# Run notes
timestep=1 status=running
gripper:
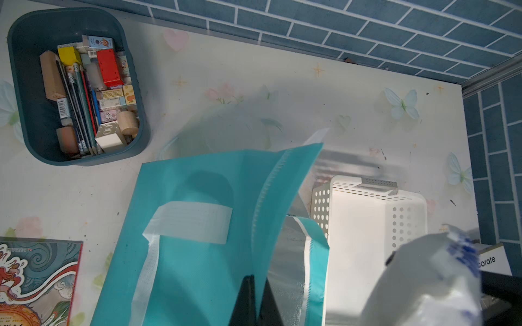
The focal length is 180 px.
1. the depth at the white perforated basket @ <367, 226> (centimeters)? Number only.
41.9
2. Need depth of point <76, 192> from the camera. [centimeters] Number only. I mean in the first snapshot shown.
32.3
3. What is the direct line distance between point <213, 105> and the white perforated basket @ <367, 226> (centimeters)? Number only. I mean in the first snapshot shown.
42.9
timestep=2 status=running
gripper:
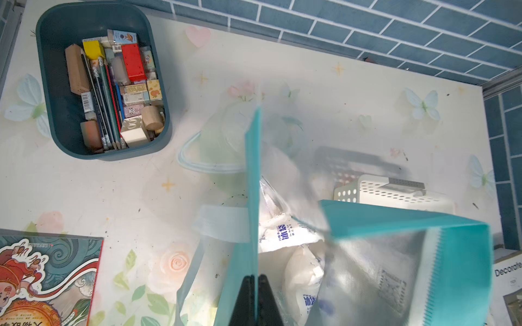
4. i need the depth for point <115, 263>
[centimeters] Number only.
30.6
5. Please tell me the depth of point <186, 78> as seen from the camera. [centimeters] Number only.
37.4
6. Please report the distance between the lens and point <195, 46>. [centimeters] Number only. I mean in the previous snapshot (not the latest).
40.2
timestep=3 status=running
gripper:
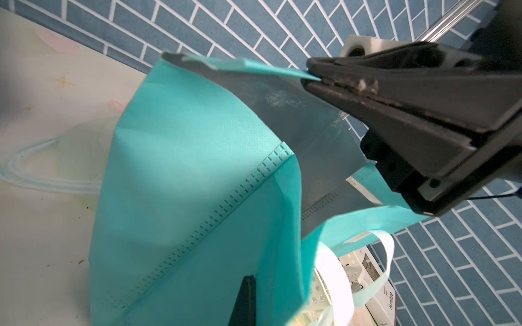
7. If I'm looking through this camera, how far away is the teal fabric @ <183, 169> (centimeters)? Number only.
9.1
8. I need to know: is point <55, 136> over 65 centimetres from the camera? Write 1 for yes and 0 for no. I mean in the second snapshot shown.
0
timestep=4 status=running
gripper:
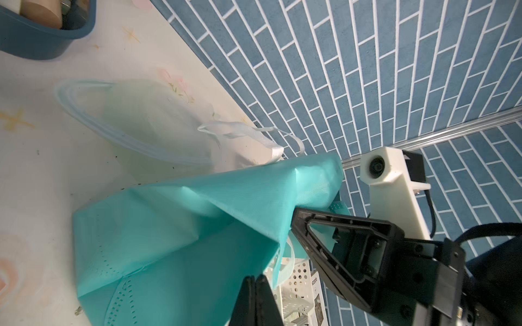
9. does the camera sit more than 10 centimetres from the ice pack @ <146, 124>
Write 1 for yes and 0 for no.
1
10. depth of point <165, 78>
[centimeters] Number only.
34.3
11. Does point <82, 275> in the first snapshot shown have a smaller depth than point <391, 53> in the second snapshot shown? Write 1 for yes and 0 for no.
1
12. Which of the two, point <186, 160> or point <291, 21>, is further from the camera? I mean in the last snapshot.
point <291, 21>
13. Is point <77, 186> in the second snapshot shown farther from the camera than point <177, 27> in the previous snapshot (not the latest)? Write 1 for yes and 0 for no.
0
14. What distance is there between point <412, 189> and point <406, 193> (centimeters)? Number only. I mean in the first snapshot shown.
14.3
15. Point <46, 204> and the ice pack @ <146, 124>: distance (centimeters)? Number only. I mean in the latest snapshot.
15.3
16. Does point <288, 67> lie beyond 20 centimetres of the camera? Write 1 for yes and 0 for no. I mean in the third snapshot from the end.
1
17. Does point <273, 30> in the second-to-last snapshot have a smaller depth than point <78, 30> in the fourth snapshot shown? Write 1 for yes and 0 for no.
0
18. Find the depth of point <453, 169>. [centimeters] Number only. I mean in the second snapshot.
47.0
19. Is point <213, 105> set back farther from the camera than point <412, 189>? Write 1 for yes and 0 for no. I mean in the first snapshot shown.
0
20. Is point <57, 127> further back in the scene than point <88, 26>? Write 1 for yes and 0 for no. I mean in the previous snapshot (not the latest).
0
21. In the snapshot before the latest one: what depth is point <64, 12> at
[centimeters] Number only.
33.1
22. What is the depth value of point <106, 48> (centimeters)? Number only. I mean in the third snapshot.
38.7
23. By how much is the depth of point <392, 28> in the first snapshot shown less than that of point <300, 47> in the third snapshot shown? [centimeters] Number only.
11.0
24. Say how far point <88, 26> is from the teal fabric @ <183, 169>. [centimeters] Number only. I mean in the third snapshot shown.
47.1
